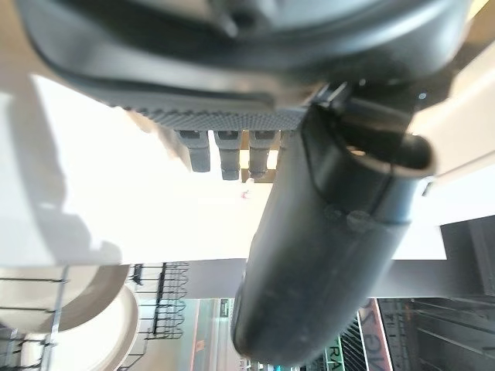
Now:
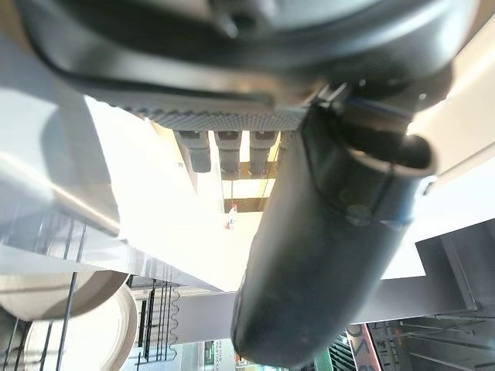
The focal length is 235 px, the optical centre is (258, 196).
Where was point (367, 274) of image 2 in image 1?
on the gripper
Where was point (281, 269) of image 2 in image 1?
on the gripper
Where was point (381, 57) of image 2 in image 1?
on the gripper
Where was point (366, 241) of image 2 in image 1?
on the gripper
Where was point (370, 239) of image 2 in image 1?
on the gripper
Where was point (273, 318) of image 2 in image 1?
on the gripper
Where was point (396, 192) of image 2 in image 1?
on the gripper
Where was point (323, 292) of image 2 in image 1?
on the gripper
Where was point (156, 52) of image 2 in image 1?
on the gripper
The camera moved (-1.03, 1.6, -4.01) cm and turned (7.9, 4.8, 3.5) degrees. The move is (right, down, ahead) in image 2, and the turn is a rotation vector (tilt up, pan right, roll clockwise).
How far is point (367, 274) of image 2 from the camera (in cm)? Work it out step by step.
In image 1: it moves with the camera, so can't triangulate
Estimated depth ≈ 6.4 cm
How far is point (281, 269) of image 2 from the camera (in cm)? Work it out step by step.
In image 1: it moves with the camera, so can't triangulate
Estimated depth ≈ 6.8 cm
